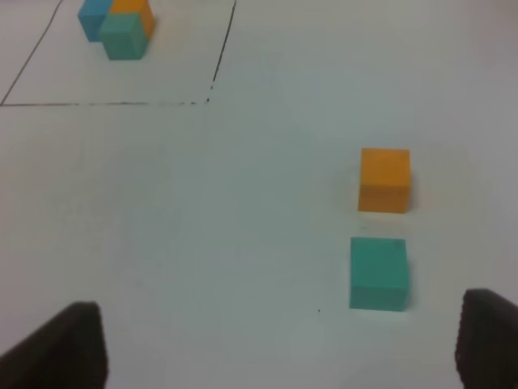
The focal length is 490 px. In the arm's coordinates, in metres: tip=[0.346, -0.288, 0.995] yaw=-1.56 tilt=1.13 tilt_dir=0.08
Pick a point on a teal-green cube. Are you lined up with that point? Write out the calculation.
Teal-green cube: pixel (380, 277)
Spot straight below the gripper: below the picture
Gap right in the picture ≈ 0.065 m
Gap up in the picture ≈ 0.134 m
Picture right, in the arm's axes = (cos(yaw), sin(yaw)) = (cos(-1.56), sin(-1.56)) = (0.011, -1.000)
Picture up, in the arm's axes = (-sin(yaw), cos(yaw)) = (1.000, 0.011)
Move = gap right × picture right + gap up × picture up = 0.065 × (0.011, -1.000) + 0.134 × (1.000, 0.011) = (0.135, -0.064) m
Target = tip + move = (0.346, -0.288) + (0.135, -0.064) = (0.481, -0.352) m
Distance to move = √(0.135² + (-0.064)²) = 0.149 m
Lined up (within 0.02 m)? 0.149 ≥ 0.02, so no
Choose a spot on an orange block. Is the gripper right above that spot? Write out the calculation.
Orange block: pixel (385, 181)
Spot straight below the gripper: below the picture
Gap right in the picture ≈ 0.084 m
Gap up in the picture ≈ 0.220 m
Picture right, in the arm's axes = (cos(yaw), sin(yaw)) = (cos(-1.56), sin(-1.56)) = (0.011, -1.000)
Picture up, in the arm's axes = (-sin(yaw), cos(yaw)) = (1.000, 0.011)
Move = gap right × picture right + gap up × picture up = 0.084 × (0.011, -1.000) + 0.220 × (1.000, 0.011) = (0.221, -0.082) m
Target = tip + move = (0.346, -0.288) + (0.221, -0.082) = (0.567, -0.370) m
Distance to move = √(0.221² + (-0.082)²) = 0.236 m
Lined up (within 0.02 m)? 0.236 ≥ 0.02, so no
